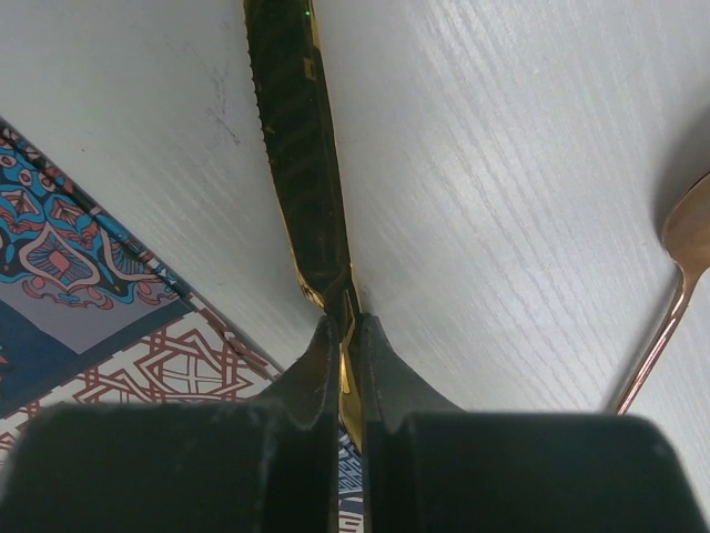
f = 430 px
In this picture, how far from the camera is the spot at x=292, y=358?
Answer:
Around 0.162 metres.
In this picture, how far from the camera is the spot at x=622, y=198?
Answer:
Around 0.125 metres.
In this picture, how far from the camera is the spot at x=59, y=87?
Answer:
Around 0.107 metres.
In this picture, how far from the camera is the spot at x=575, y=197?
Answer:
Around 0.125 metres.
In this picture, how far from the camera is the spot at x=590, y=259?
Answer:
Around 0.137 metres.
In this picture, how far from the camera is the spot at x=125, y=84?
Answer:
Around 0.107 metres.
